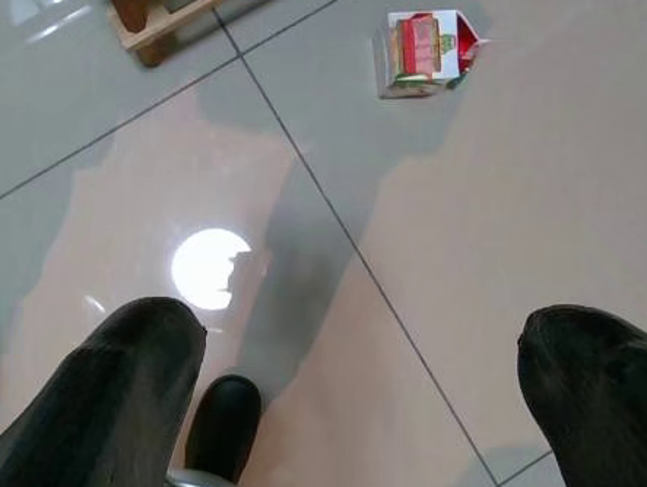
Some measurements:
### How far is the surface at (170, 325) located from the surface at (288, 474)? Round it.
61 cm

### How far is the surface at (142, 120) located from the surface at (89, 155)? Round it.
7 cm

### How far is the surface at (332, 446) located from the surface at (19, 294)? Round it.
38 cm

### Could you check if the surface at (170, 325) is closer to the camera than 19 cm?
yes

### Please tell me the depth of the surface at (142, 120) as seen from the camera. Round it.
65 cm

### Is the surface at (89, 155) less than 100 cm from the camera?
yes

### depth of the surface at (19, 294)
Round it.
62 cm

